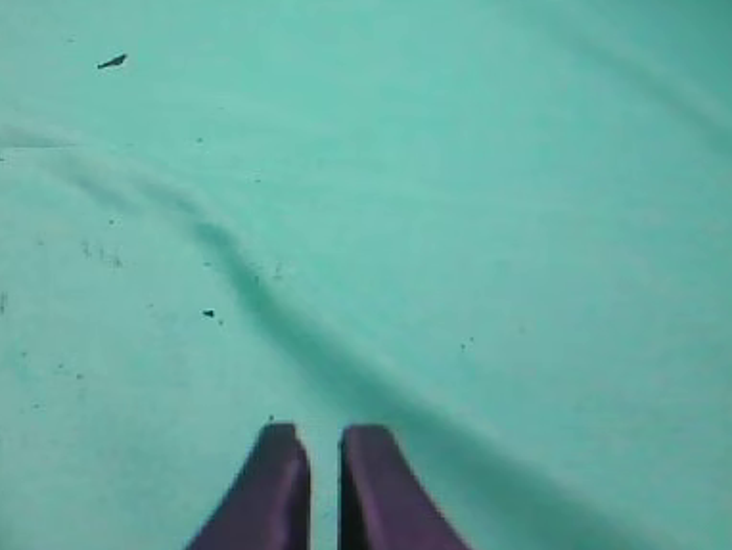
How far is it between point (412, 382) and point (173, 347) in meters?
0.078

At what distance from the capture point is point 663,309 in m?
0.327

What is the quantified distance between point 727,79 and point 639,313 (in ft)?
0.576

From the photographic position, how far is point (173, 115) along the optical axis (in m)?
0.409

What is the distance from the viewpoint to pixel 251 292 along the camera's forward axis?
1.075 ft

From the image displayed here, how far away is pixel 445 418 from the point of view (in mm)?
290

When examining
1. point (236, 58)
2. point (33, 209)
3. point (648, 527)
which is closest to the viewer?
point (648, 527)

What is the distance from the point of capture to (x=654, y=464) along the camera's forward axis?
280 mm

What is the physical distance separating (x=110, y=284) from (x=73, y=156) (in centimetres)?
8.3

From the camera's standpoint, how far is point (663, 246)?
35.2 cm

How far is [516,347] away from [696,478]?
6.6cm

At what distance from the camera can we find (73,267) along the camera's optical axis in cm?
33.2

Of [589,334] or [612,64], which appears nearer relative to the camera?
[589,334]

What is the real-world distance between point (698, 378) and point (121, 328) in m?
0.186

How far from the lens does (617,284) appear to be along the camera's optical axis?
1.105ft

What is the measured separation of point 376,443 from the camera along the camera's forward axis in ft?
0.361

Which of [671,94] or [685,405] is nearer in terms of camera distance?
[685,405]

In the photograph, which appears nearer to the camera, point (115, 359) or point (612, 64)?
point (115, 359)

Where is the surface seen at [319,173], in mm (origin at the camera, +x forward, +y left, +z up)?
(381, 19, 41)

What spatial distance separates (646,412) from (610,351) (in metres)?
0.026

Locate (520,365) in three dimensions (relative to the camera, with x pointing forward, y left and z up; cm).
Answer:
(30.7, -4.9, -2.9)

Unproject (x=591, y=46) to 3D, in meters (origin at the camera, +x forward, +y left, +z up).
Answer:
(0.466, -0.112, 0.113)

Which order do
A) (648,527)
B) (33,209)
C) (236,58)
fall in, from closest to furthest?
(648,527)
(33,209)
(236,58)
